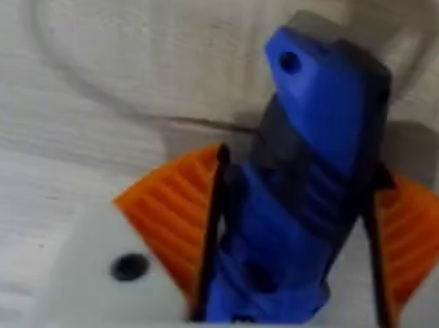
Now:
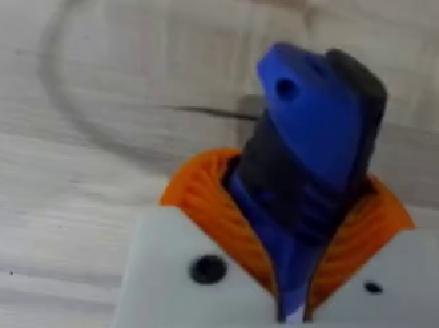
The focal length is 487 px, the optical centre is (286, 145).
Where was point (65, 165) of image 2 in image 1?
[42, 181]
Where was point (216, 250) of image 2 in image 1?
moved
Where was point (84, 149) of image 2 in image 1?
[62, 164]
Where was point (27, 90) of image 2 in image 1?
out of view
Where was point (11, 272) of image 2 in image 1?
out of view
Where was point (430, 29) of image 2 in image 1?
out of view
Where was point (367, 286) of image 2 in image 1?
on the gripper
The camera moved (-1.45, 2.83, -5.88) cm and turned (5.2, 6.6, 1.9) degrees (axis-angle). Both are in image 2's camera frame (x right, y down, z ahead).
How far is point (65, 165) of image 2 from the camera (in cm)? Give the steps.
Match in image 1: (42, 181)
Lens distortion: small
Without the rotation = (42, 181) rotated by (-5.2, -6.6, -1.9) degrees = (-34, 240)
Parallax in x = -34 - 65 = -99 px
Pixels from centre = -34 - 286 = -320 px
Depth = (focal length * move right - pixels from centre * move ahead) / parallax = (487 * (-1.45) - (-320) * (-5.88)) / (-99) = (-706.15 - 1881.6) / (-99) = -2587.75 / (-99) = 26.1 cm
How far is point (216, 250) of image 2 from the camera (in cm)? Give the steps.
Match in image 1: it moved, so can't triangulate
Depth ≈ 15.3 cm
